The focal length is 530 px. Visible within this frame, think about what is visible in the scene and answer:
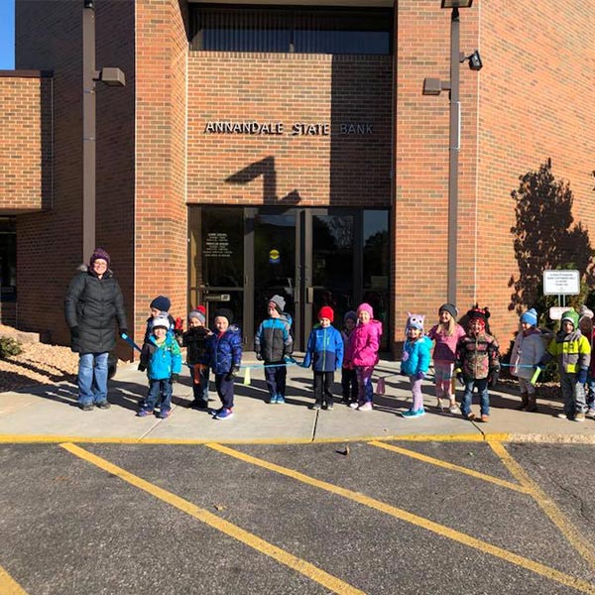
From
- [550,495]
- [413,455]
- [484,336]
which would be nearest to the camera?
[550,495]

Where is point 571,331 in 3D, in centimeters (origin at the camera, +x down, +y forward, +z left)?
(40, 623, -321)

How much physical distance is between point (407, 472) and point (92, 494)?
2568 millimetres

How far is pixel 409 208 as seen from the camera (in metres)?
9.65

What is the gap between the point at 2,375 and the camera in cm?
841

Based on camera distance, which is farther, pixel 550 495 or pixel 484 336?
pixel 484 336

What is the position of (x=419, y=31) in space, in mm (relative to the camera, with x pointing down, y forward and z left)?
(-4823, 9633, -2219)

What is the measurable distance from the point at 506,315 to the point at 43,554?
30.1ft

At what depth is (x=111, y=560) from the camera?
3123 mm

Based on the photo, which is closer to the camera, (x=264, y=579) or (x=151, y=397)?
(x=264, y=579)

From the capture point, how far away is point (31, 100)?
37.1 ft

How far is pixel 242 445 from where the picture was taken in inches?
208

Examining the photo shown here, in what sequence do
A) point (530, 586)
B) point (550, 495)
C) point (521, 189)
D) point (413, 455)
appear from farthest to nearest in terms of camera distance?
point (521, 189) → point (413, 455) → point (550, 495) → point (530, 586)

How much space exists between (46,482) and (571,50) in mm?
12686

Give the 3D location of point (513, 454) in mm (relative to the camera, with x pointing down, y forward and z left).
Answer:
(1492, 5047, -2047)

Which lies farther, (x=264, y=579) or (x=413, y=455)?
(x=413, y=455)

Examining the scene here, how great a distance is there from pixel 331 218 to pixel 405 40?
3.46 m

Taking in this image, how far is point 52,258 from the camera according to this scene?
11.6m

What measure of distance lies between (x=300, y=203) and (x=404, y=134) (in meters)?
2.28

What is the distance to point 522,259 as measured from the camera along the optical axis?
1059 centimetres

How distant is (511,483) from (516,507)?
458 millimetres

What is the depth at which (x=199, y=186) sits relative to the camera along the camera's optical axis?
10.3 meters

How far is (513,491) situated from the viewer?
418 centimetres
